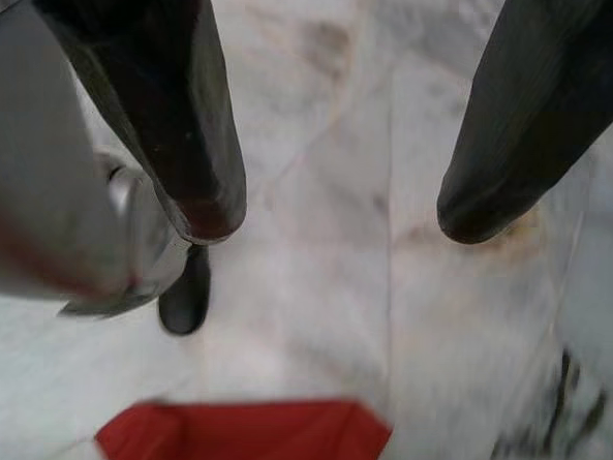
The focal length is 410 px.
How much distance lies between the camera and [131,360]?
1.817ft

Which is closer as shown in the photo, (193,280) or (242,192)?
(242,192)

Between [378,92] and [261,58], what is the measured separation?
0.199 meters

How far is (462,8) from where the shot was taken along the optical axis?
729mm

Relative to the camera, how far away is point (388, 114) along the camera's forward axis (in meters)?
0.662

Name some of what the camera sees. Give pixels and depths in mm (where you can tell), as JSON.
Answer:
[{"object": "pale veined marble floor", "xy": [318, 288], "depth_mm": 598}, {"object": "red fabric pillow", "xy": [246, 433]}]

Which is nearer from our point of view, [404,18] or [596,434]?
[596,434]

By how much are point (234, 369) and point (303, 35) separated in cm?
53.6

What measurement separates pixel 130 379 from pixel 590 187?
78.8 centimetres

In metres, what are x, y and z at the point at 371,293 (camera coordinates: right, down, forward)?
(0.097, 0.094, 0.605)

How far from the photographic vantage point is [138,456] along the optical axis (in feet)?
1.607

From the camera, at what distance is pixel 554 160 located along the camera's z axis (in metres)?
0.065

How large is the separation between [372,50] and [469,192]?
67.2cm

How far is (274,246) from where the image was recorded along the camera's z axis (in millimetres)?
602

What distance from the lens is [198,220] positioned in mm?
81

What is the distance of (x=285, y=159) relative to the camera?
628 mm

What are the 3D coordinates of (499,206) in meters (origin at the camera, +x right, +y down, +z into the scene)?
(0.038, -0.005, 0.080)
